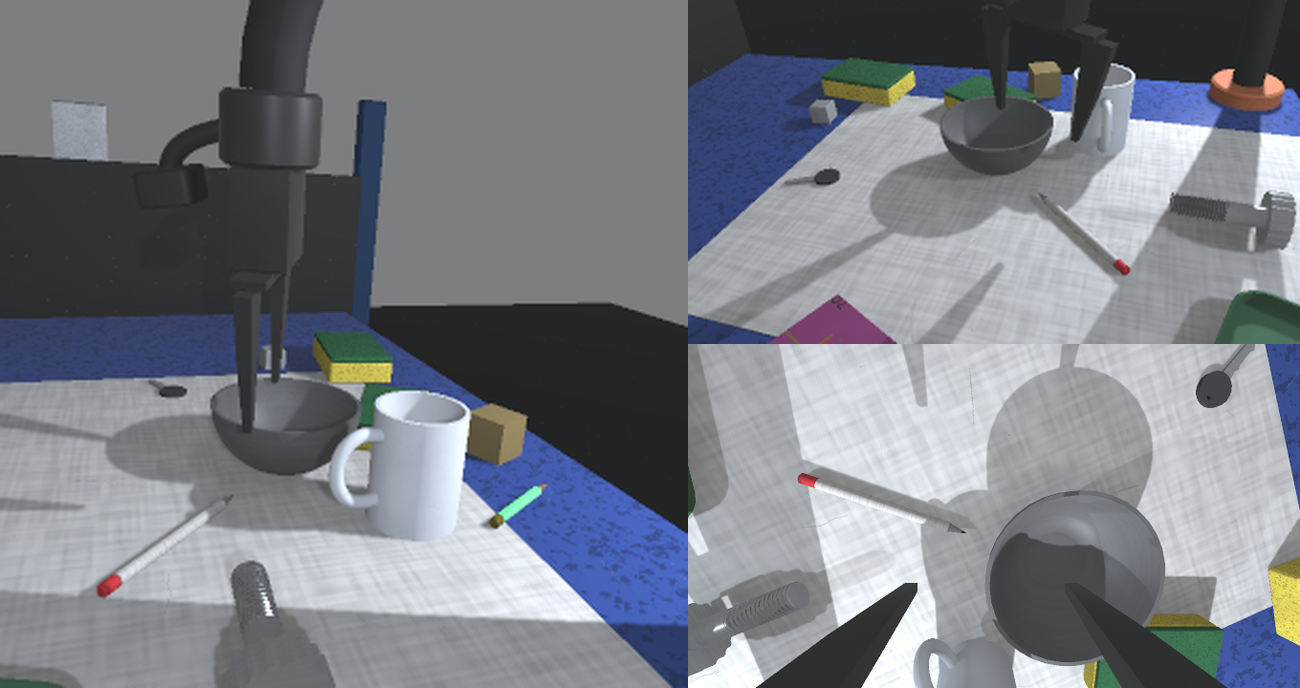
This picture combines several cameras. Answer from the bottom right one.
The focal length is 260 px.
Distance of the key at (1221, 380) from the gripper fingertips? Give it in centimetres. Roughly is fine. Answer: approximately 24 cm
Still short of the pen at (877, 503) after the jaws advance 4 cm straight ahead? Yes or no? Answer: yes
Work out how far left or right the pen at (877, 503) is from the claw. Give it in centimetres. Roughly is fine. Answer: left 9 cm
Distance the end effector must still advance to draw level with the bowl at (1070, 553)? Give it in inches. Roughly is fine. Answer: approximately 3 in
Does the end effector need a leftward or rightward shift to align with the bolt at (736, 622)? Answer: left
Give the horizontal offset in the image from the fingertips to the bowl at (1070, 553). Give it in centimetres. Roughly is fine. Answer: right 7 cm
